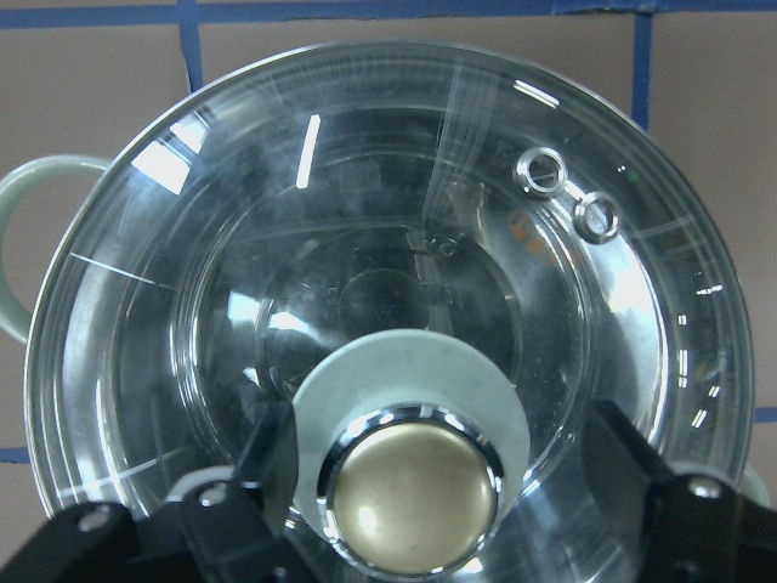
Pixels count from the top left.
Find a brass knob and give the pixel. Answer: 413,487
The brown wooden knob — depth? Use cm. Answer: can't see any brown wooden knob
